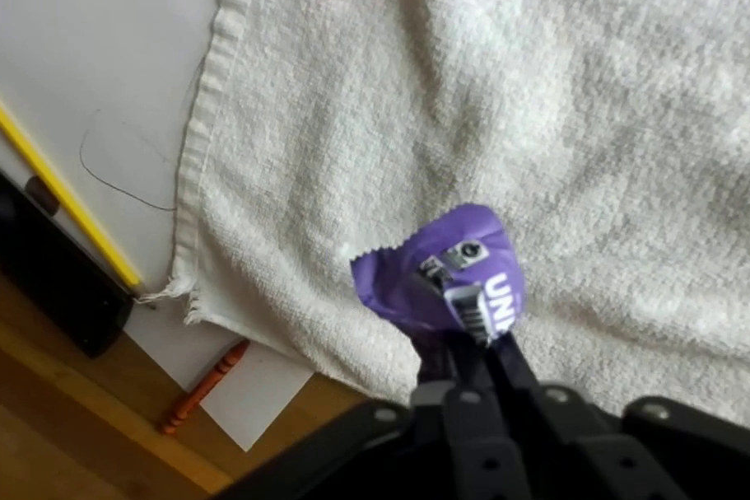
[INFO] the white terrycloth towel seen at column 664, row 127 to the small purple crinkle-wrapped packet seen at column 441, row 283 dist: 133 mm.
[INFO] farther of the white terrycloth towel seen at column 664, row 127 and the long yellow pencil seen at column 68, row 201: The long yellow pencil.
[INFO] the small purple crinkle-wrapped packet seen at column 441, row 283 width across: 38 mm.
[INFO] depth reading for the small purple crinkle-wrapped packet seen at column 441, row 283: 150 mm.
